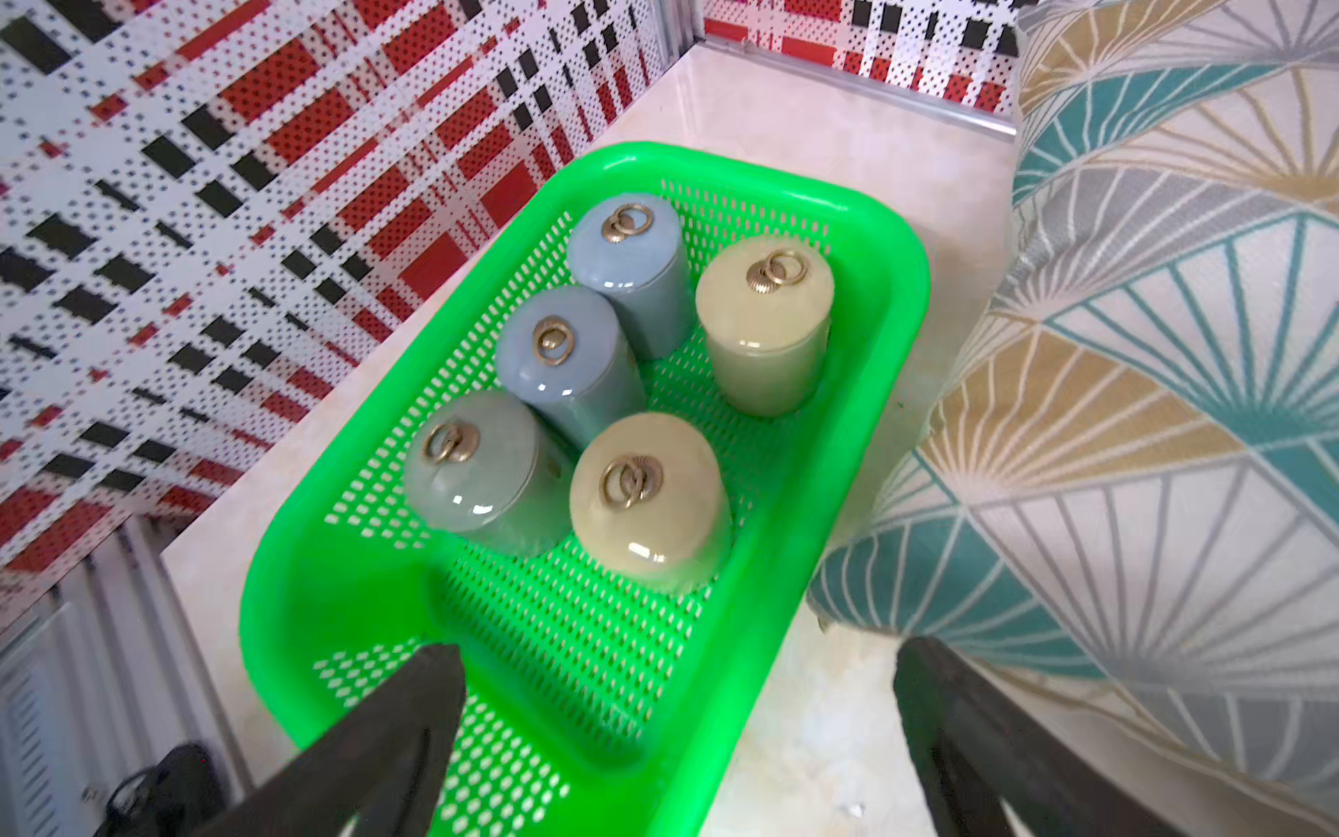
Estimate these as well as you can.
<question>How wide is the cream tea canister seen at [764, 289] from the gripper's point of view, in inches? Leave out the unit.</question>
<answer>2.9</answer>
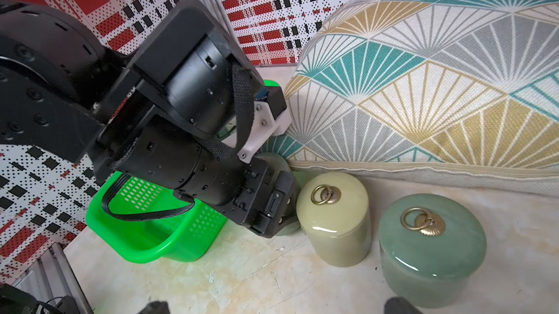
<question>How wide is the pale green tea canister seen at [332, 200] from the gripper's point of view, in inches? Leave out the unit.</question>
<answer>2.8</answer>
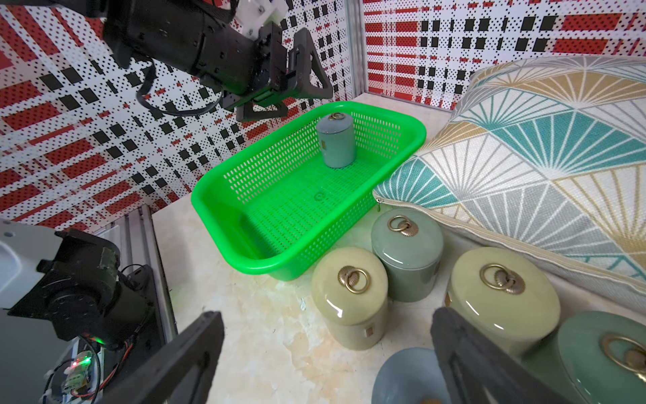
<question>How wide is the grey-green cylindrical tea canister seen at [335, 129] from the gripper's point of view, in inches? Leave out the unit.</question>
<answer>3.0</answer>
